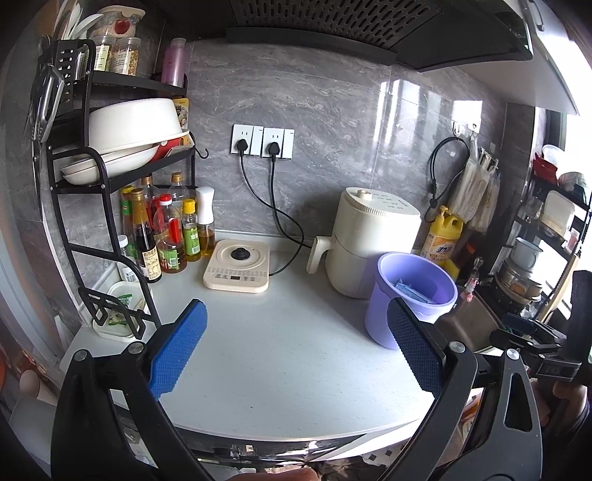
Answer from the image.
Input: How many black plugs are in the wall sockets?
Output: There are two black plugs in the wall sockets.
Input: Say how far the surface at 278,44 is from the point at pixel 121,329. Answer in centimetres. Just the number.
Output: 81.0
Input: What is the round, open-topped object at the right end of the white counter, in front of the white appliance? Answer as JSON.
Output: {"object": "purple bucket"}
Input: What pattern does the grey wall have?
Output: The grey wall has a marble-like pattern with lighter veins.
